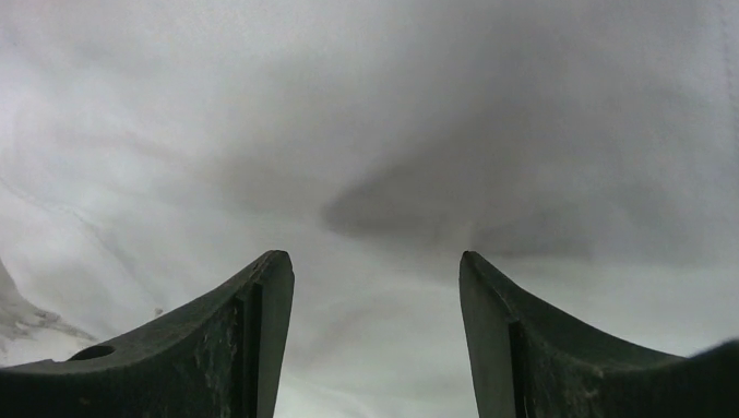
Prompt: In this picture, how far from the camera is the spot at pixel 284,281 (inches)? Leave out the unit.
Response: 5.5

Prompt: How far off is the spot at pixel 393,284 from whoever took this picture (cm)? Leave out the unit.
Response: 18.6

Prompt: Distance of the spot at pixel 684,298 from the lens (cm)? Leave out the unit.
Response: 14.0

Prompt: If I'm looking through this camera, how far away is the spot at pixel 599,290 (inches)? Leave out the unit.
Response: 5.9

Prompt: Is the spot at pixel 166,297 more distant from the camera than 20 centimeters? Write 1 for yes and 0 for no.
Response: 1

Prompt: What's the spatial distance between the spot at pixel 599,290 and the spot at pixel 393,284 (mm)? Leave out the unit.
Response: 75

